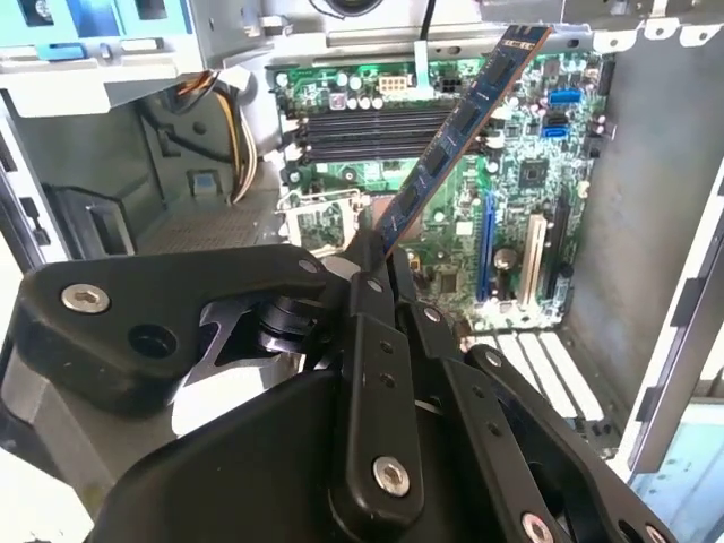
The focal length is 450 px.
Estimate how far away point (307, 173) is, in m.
0.353
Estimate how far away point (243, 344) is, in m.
0.102
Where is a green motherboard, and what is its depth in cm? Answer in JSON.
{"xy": [520, 170], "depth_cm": 35.2}
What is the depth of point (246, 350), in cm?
10.3
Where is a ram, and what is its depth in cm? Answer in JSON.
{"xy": [458, 136], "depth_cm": 14.2}
